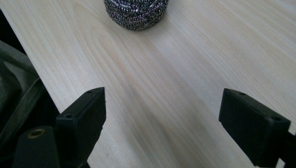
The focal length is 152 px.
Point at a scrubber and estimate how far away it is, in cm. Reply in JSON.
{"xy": [136, 12], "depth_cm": 12.2}
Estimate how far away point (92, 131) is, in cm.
7.6
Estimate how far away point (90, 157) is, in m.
0.126
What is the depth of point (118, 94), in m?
0.137
